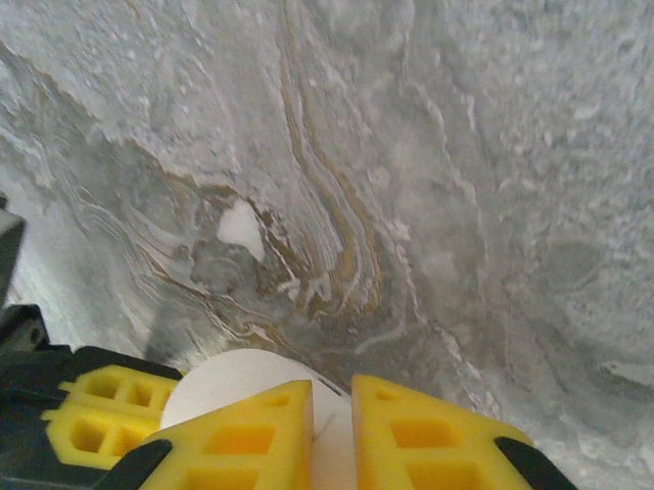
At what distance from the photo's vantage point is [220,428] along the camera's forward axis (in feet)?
0.228

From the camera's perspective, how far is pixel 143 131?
15.5 cm

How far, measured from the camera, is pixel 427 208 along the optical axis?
104mm

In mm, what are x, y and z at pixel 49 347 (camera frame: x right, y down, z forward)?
(-119, 44, 169)

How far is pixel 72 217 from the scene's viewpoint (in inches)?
7.56

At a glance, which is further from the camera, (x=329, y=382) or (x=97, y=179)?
(x=97, y=179)

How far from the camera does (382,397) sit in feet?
0.265

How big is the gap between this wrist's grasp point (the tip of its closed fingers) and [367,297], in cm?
3.3

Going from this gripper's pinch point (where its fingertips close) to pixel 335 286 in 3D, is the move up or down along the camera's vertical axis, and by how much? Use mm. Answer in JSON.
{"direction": "up", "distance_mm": 23}

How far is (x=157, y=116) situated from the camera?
0.150 m

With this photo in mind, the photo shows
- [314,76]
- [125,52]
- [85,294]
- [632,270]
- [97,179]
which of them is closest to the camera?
[632,270]

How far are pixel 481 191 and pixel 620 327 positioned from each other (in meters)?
0.042

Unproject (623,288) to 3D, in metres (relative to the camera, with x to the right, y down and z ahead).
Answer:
(0.063, 0.009, 0.085)

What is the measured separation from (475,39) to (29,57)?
8.09 inches

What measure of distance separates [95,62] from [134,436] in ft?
0.478

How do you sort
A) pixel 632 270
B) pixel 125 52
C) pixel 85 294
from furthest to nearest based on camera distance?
1. pixel 85 294
2. pixel 125 52
3. pixel 632 270

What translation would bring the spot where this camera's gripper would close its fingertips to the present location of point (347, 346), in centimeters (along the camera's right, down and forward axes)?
(0.5, -0.4, 3.0)

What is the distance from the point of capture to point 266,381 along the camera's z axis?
0.108 metres

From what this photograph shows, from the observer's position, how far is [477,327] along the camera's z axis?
0.335 feet

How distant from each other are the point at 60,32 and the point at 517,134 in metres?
0.192

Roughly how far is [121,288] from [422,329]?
0.458 feet

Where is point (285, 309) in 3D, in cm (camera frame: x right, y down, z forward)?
(-1.4, 2.2, 13.4)

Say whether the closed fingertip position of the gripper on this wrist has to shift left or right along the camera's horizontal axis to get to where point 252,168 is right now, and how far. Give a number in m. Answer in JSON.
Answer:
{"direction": "left", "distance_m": 0.026}

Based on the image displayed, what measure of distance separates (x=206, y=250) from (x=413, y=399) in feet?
0.321

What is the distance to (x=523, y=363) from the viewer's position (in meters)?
0.098

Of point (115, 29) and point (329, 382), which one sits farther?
point (115, 29)

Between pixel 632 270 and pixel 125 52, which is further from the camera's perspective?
pixel 125 52
